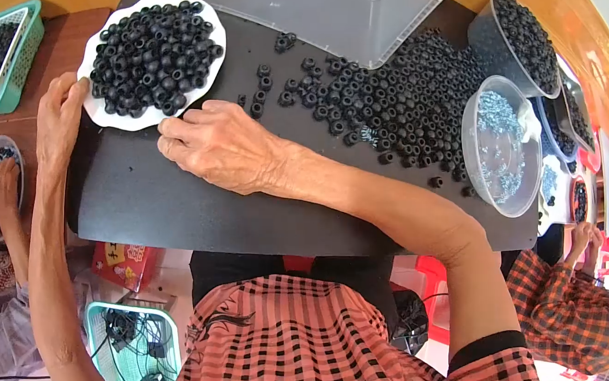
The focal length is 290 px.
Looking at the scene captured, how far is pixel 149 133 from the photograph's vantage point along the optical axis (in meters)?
0.276

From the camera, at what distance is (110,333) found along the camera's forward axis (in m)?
0.677

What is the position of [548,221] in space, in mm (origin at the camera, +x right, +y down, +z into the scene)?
(702, 78, 593)

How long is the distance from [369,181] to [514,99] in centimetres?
40.3

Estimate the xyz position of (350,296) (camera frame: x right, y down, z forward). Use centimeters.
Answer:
(7.2, 16.7, 42.6)

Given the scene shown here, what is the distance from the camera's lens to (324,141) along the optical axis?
1.146 ft

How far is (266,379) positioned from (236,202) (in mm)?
228

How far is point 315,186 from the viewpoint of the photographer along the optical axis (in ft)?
0.856

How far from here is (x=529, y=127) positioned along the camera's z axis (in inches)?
16.41

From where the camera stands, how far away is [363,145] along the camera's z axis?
1.139ft

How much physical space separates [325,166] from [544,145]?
67.0 centimetres

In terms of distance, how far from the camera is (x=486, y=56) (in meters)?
0.393

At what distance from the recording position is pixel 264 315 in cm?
33.8

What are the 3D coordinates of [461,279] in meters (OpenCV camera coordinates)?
(0.149, 0.084, 0.232)

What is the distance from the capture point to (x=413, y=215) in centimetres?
26.0

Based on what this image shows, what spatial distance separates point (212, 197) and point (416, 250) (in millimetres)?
259

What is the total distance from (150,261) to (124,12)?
0.824 m
